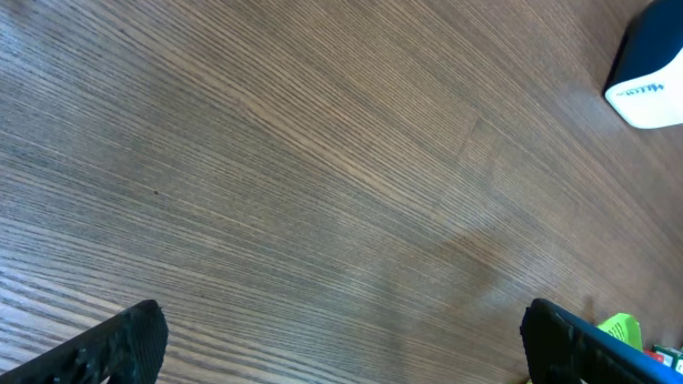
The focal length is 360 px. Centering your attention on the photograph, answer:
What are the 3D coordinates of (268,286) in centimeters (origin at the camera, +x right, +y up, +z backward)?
(-4.6, -5.9, -22.5)

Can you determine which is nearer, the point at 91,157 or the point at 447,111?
the point at 91,157

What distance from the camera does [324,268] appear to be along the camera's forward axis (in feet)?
0.792

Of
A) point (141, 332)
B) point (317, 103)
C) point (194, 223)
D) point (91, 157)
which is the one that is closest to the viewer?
point (141, 332)

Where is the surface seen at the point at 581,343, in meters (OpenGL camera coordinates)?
(0.049, -0.031, -0.072)

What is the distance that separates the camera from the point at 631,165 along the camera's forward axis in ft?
1.310

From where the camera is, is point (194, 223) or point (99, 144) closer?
point (99, 144)

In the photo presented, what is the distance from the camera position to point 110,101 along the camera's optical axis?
0.593ft

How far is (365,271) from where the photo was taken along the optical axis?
25.6cm

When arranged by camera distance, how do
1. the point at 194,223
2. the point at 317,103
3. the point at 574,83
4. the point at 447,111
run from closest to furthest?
the point at 194,223 < the point at 317,103 < the point at 447,111 < the point at 574,83

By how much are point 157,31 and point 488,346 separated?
0.345 m

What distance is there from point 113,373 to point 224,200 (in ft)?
0.454

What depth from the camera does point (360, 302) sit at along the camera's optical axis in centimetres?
25.6

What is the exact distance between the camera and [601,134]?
1.208 ft

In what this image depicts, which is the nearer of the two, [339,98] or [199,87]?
[199,87]

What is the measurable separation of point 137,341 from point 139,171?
0.129 meters

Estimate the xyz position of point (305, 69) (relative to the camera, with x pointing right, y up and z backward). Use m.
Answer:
(-0.022, 0.076, -0.224)

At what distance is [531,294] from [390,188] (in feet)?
0.644

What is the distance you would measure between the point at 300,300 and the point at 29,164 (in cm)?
16.0

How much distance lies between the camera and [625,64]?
0.348m

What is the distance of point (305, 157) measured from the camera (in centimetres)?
22.9

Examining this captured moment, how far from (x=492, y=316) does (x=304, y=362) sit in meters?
0.178

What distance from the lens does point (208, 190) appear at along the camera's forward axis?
205mm
